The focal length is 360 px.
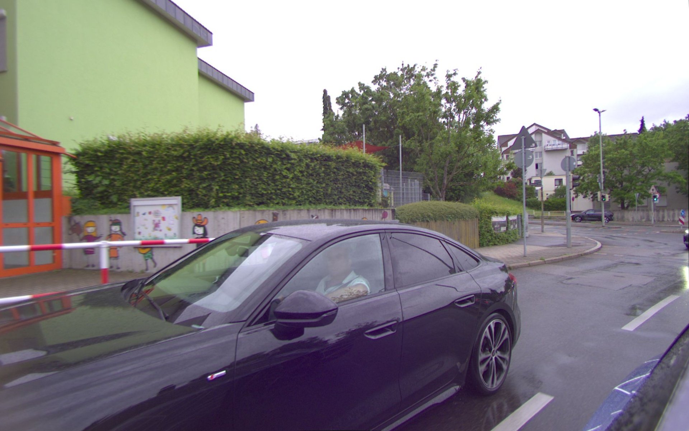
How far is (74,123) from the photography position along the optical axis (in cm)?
1281

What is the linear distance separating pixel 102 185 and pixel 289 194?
4.63 metres

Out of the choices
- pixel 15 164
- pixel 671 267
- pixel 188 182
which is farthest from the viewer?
pixel 671 267

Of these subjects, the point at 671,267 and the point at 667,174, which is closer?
the point at 671,267

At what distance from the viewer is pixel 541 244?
49.6 feet

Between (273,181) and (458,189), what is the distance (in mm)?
54828

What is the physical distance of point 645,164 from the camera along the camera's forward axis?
43.7 metres

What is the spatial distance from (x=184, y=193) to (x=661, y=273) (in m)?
11.9

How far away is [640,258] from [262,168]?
39.9 feet

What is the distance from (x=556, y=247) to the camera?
1387 centimetres

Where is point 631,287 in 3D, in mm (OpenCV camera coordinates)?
(5911, 1488, 7228)

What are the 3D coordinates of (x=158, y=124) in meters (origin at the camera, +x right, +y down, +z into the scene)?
(-8.45, -3.90, 16.60)

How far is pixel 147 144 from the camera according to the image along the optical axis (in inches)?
345

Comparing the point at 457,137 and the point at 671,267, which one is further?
the point at 457,137

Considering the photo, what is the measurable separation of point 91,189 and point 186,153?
3.25 metres

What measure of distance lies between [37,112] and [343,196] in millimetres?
10348

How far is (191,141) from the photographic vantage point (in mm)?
8503

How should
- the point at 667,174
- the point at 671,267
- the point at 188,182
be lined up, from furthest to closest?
the point at 667,174
the point at 671,267
the point at 188,182

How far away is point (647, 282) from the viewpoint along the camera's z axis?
750 centimetres

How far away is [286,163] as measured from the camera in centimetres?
951

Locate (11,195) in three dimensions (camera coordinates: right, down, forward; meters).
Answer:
(-8.40, -0.38, 9.12)

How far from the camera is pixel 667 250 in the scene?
14077mm

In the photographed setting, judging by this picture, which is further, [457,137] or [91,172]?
[457,137]
